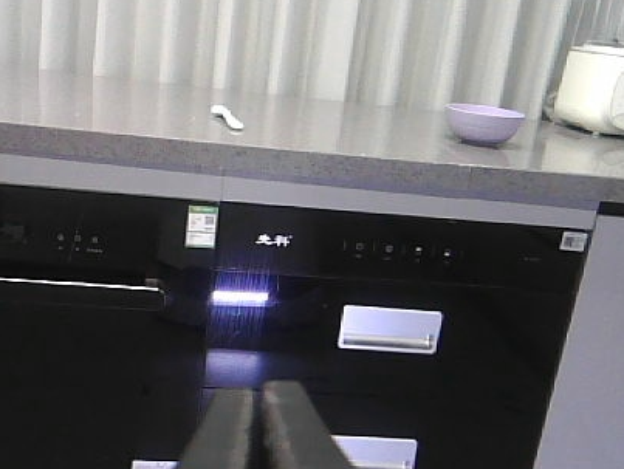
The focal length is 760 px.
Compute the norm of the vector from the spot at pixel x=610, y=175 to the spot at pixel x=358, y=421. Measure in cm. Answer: 55 cm
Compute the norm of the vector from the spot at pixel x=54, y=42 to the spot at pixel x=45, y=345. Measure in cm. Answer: 76 cm
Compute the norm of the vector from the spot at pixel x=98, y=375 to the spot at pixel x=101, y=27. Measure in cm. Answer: 80 cm
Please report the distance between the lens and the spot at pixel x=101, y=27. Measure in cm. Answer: 160 cm
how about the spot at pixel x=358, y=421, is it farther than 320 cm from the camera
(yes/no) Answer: No
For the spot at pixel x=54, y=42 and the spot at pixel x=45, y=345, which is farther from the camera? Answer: The spot at pixel x=54, y=42
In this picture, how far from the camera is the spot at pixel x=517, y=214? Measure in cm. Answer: 120 cm
